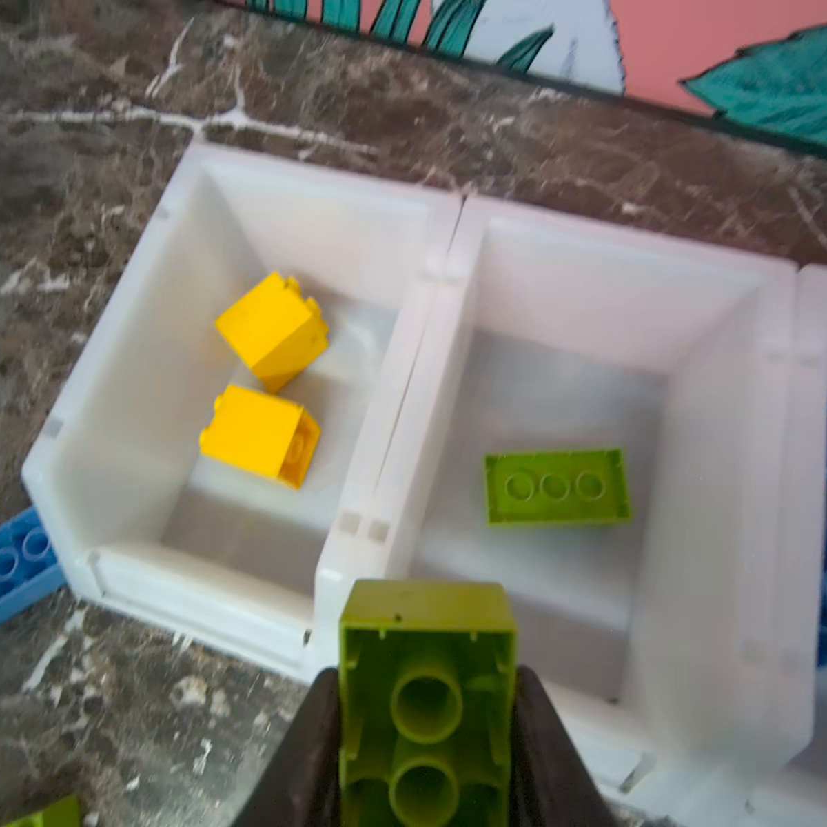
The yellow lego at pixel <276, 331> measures 4.3 centimeters across.
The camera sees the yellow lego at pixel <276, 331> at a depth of 21.9 centimeters.
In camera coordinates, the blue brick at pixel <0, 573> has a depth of 21.2 centimeters.
